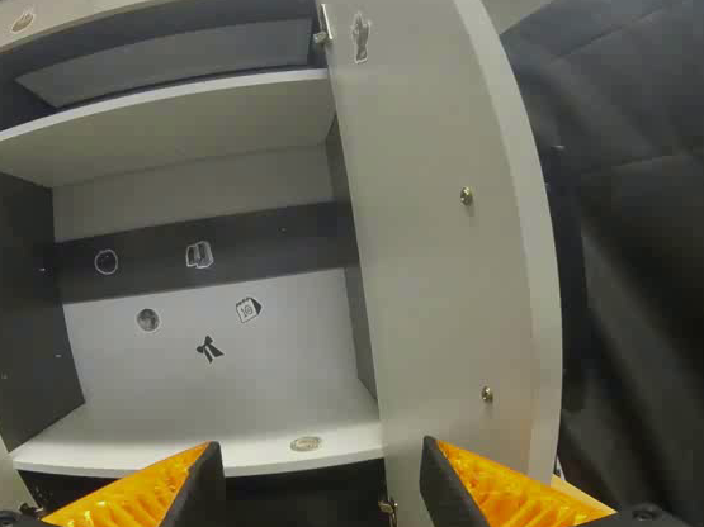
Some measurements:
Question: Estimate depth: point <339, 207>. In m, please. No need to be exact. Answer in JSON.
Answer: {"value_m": 0.64}

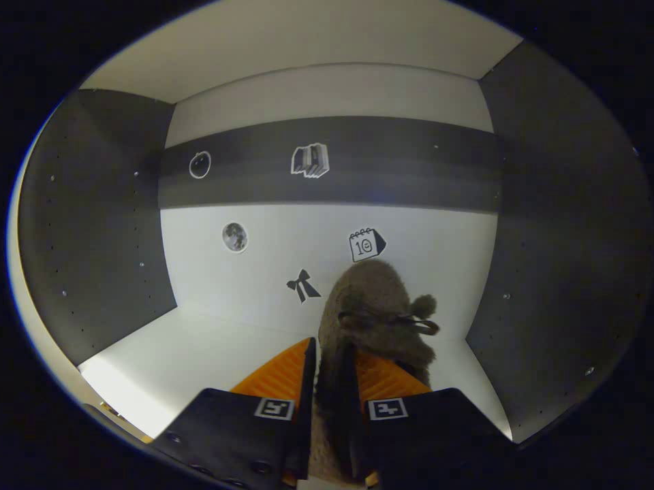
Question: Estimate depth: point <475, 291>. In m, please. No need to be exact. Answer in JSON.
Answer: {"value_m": 0.23}

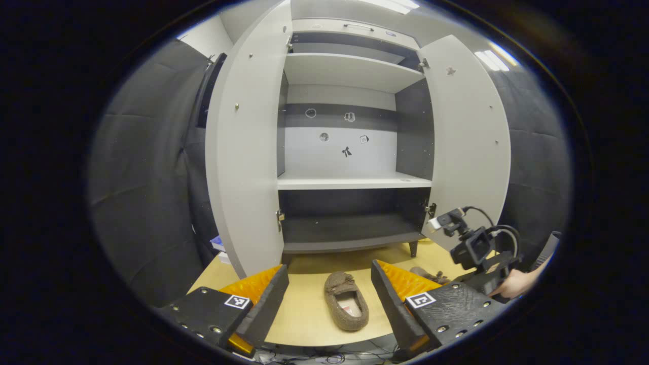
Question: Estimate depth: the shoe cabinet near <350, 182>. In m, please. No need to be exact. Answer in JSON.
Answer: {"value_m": 0.41}

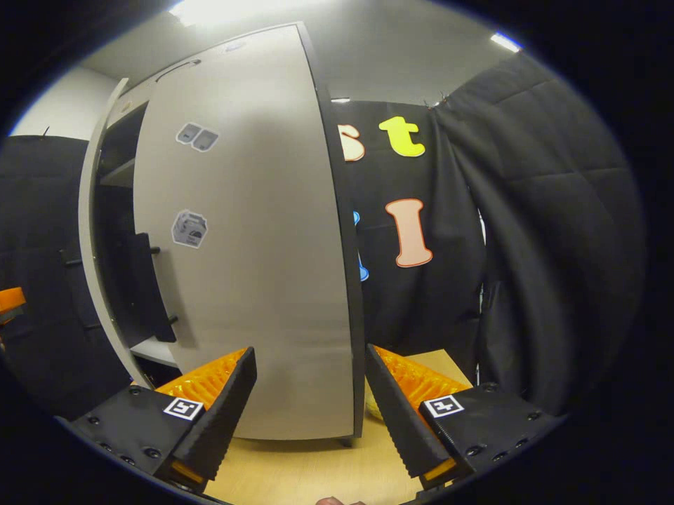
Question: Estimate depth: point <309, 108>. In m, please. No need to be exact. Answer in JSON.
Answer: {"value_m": 0.21}

